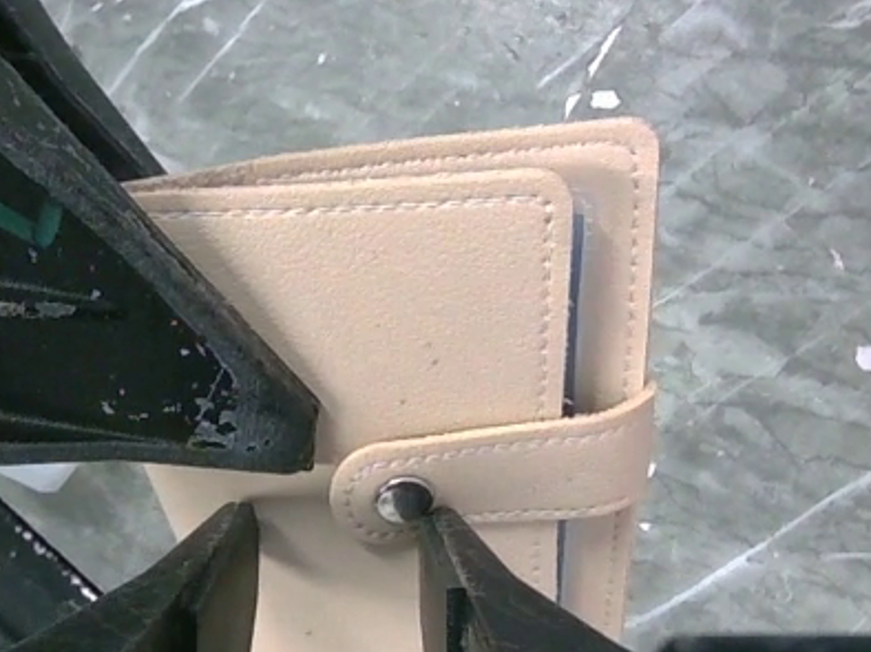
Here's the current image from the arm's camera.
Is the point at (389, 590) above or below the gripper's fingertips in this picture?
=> below
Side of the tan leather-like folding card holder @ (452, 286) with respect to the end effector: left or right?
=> right
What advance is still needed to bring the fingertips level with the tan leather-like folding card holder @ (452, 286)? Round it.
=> 1 centimetre
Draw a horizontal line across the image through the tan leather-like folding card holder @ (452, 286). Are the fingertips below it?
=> yes
